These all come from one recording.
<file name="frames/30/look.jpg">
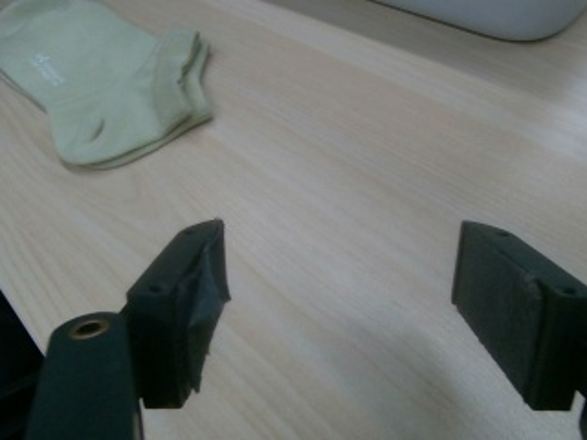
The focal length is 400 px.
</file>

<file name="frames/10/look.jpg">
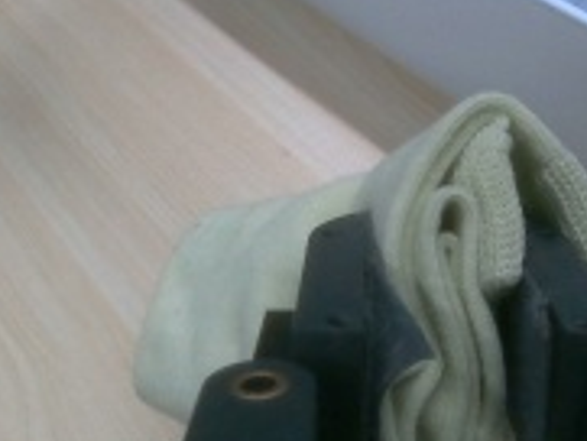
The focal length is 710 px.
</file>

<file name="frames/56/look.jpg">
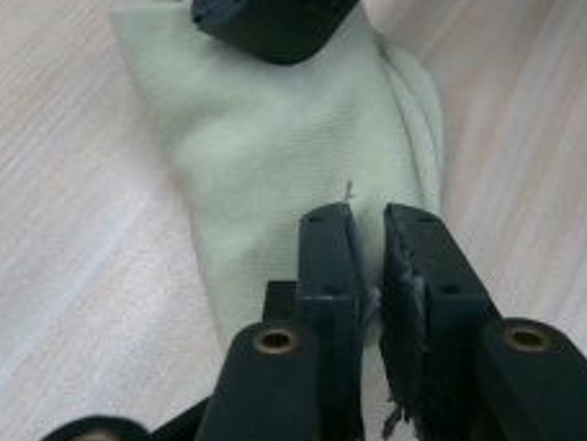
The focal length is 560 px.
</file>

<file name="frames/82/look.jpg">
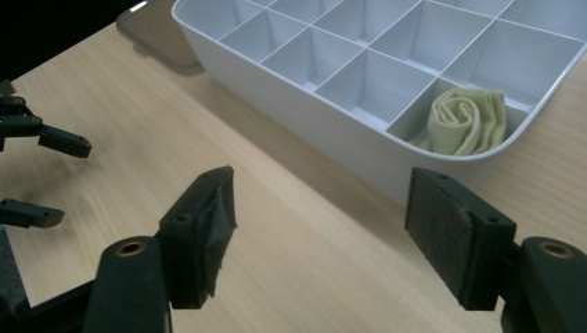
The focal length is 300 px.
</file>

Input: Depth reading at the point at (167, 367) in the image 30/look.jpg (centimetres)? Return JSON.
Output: {"answer_cm": 6.6}
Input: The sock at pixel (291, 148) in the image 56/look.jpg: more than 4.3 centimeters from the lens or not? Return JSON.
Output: {"answer": true}
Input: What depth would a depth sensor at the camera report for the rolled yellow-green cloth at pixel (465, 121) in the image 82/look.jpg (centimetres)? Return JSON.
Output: {"answer_cm": 17.8}
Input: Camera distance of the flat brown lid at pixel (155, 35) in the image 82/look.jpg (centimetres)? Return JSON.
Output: {"answer_cm": 42.5}
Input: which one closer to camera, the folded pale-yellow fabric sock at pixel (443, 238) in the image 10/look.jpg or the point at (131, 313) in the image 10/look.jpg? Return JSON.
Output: {"answer": "folded pale-yellow fabric sock at pixel (443, 238) in the image 10/look.jpg"}
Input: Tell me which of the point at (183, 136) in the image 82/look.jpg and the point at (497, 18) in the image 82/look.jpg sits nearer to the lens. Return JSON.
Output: {"answer": "point at (497, 18) in the image 82/look.jpg"}
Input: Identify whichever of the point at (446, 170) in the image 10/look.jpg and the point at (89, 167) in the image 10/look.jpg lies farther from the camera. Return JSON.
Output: {"answer": "point at (89, 167) in the image 10/look.jpg"}
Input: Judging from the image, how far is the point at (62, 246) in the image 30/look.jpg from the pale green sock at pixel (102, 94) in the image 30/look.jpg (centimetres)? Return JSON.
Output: {"answer_cm": 10.1}
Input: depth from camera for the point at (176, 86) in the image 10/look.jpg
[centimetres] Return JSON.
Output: {"answer_cm": 28.8}
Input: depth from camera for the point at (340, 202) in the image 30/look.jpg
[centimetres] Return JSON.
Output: {"answer_cm": 16.4}
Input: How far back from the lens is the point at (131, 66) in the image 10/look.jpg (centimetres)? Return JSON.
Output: {"answer_cm": 30.0}
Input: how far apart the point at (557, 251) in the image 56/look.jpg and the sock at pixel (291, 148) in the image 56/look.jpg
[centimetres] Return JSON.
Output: {"answer_cm": 7.4}
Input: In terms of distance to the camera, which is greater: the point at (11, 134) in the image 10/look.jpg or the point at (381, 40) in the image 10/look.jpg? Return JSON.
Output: {"answer": "point at (11, 134) in the image 10/look.jpg"}
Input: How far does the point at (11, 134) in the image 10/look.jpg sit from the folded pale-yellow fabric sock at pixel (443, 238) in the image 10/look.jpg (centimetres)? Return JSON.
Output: {"answer_cm": 25.2}
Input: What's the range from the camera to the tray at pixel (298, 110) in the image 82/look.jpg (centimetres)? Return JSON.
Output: {"answer_cm": 22.1}
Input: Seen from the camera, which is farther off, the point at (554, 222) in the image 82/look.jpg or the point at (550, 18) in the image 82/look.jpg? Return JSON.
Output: {"answer": "point at (550, 18) in the image 82/look.jpg"}
